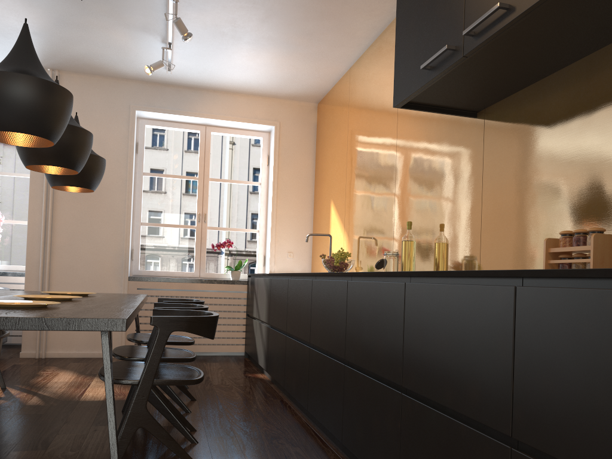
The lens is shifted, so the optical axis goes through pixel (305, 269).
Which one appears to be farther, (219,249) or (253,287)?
(219,249)

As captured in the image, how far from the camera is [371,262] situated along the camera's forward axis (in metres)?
4.12

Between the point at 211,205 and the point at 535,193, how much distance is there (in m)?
54.6

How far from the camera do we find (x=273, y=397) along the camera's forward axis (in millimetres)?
3751

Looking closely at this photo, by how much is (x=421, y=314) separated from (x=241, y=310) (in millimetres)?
3944

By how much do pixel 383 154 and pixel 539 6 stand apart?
7.63ft

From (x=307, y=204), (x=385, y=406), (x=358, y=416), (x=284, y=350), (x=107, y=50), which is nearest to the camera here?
(x=385, y=406)

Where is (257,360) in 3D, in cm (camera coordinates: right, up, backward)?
(-44, -83, -480)

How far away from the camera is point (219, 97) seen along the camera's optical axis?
5558 mm

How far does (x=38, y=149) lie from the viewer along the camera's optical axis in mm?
2825

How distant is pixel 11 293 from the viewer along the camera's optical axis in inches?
142

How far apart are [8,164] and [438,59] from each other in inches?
2402

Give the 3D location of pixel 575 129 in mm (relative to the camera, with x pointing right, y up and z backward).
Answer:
(1073, 554, -2102)

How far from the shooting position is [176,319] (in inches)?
87.6

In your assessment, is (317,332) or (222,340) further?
(222,340)

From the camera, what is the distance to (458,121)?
2965 millimetres

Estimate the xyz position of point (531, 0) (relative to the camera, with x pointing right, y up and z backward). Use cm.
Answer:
(71, 85, -166)

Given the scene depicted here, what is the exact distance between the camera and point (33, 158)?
9.34 feet

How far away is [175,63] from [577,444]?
15.5ft

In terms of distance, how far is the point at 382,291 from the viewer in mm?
2128

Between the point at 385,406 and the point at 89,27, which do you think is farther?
the point at 89,27

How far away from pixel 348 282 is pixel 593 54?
1365 mm

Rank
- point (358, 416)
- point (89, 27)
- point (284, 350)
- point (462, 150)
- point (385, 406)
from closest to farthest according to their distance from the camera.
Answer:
point (385, 406) → point (358, 416) → point (462, 150) → point (284, 350) → point (89, 27)
